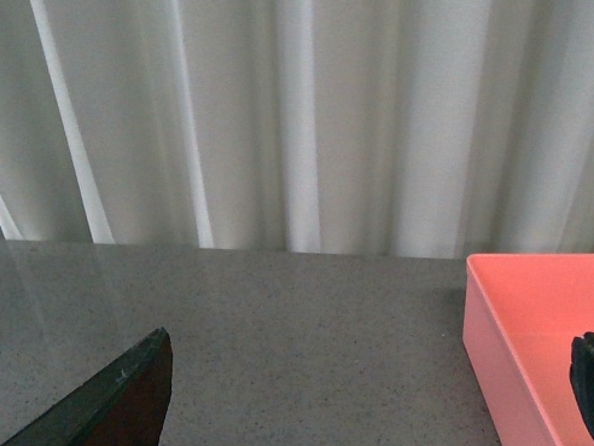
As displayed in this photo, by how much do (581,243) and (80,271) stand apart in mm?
710

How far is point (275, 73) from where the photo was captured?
2.034 ft

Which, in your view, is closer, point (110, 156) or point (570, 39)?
point (570, 39)

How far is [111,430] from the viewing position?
0.079m

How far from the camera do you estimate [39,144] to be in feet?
2.358

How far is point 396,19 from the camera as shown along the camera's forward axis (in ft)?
1.835

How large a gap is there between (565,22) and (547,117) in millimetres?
109

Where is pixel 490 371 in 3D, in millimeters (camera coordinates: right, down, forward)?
(171, 131, 411)

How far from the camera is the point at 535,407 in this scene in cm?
29.7

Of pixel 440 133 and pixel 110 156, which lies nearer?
pixel 440 133

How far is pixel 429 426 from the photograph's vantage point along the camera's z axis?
16.60 inches

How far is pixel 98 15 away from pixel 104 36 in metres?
0.025

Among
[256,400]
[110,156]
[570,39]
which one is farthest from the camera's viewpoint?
[110,156]

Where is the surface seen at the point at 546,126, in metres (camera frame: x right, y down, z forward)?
(0.312, -0.121, 0.586)

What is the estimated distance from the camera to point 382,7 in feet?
1.816

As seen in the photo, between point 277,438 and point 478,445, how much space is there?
0.578ft

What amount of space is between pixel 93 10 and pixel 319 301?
0.445 m

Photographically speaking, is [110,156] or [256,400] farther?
[110,156]

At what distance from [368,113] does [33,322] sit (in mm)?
485

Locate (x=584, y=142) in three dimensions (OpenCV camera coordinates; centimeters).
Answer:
(35.1, -9.9, 56.7)

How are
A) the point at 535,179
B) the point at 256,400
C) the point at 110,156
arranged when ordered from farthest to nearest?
the point at 110,156
the point at 535,179
the point at 256,400

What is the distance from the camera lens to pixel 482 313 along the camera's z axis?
0.430m

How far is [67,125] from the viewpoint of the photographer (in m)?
0.640
